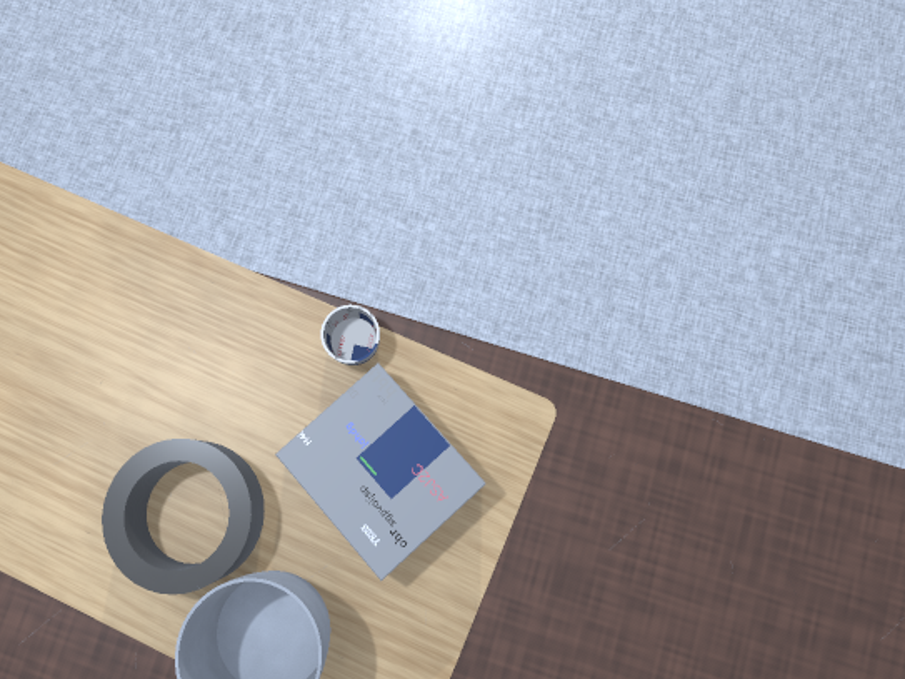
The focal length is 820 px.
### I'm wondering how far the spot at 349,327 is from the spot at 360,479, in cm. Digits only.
12.7

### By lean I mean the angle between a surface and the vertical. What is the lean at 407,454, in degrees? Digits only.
90

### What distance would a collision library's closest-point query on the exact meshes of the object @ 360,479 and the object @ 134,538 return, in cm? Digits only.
2.8

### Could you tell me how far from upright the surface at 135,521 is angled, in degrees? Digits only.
0

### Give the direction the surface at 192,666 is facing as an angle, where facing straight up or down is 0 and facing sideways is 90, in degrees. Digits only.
88

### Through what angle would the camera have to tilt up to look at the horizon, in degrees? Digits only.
81

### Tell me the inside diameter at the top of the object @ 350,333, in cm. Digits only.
4.1

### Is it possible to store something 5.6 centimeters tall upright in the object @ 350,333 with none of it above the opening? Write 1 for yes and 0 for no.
0

